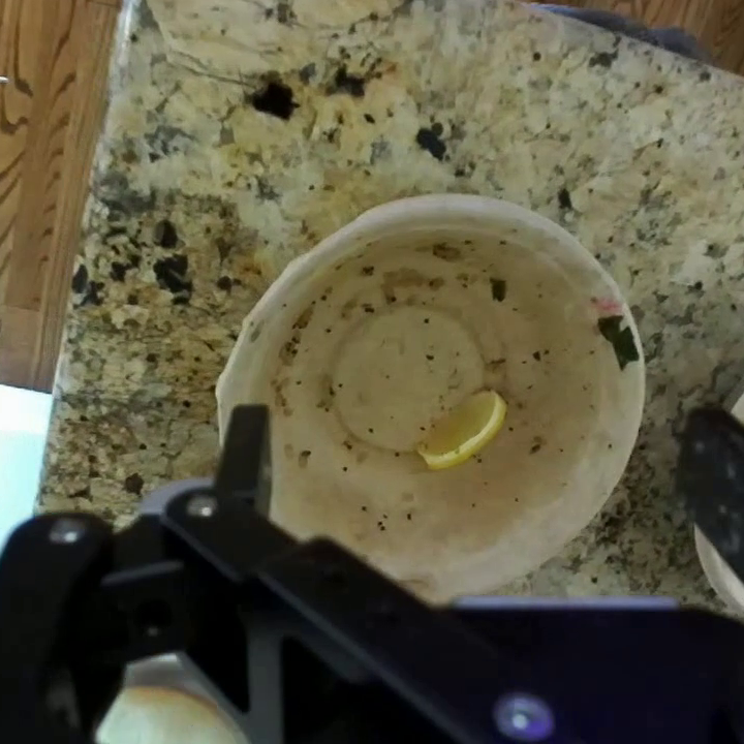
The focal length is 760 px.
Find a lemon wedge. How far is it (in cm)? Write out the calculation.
Pixel: (463, 429)
Edge pixels: (425, 463), (503, 400)
Size in the image = sqrt((503 - 425)^2 + (463 - 400)^2) = 100 px
Physical size: about 5.4 cm
Distance from the camera = focal length * physical size / size in the image = 760 * 5.4 / 100 = 41.0 cm
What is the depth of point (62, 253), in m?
1.367
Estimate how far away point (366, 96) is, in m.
0.361
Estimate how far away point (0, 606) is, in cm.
9.3
